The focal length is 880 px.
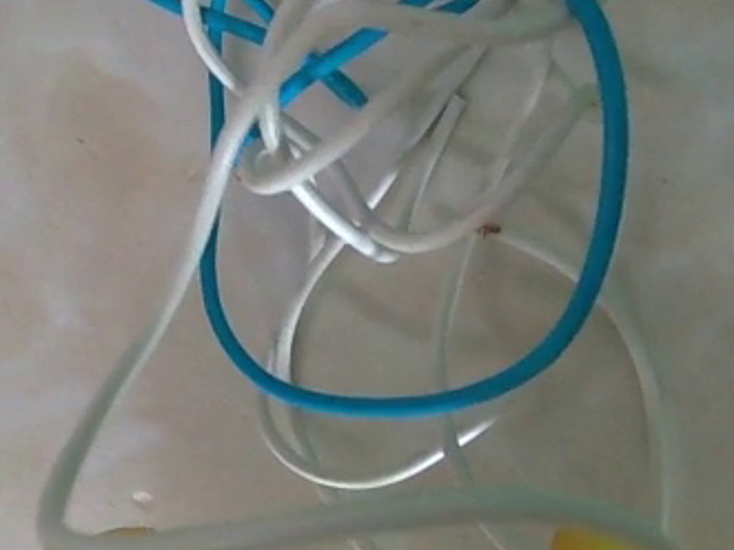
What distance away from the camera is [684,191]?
100 mm

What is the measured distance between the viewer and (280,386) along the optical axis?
10.2cm

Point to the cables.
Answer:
[375,169]

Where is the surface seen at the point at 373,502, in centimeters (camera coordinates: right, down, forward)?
(0.1, 2.7, 10.6)

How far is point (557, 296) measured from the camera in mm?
103

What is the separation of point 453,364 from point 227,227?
0.035 metres

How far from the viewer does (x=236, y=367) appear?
0.107 meters

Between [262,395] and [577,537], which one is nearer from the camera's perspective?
[577,537]

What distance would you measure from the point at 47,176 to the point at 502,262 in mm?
67

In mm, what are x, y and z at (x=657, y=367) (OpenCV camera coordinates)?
(33, 10, 99)

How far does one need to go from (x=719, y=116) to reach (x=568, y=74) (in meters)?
0.018

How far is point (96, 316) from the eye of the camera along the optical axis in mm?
120

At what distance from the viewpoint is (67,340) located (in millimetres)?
121

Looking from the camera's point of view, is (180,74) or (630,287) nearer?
(630,287)

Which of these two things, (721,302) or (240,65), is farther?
(240,65)

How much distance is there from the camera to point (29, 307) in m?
0.124

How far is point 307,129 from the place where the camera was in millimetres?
113

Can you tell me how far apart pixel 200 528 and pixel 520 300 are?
1.93 inches
